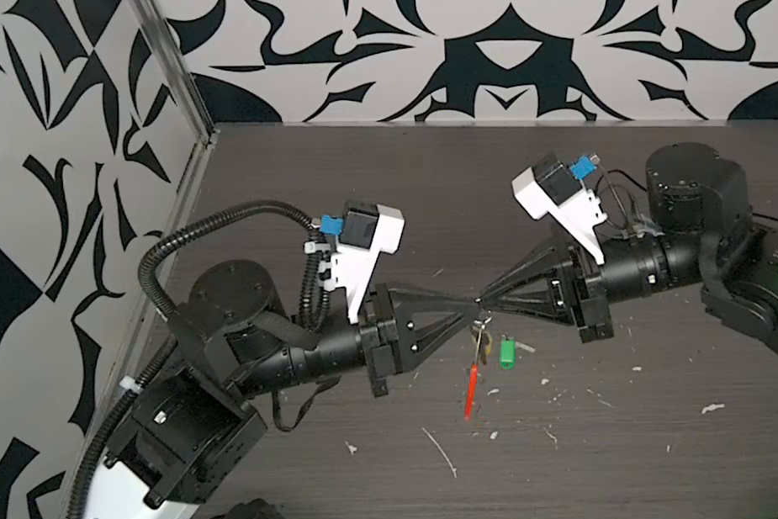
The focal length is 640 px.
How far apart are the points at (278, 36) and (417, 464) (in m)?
0.74
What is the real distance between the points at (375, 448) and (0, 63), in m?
0.66
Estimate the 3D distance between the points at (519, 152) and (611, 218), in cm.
71.6
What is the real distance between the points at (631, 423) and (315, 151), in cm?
75.6
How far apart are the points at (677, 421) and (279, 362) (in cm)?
59.3
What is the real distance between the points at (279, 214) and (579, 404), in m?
0.57
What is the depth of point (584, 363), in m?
0.93
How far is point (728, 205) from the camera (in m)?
0.46
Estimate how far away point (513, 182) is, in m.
0.52
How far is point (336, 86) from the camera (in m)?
1.20
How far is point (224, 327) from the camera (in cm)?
42.8
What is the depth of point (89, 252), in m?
0.94
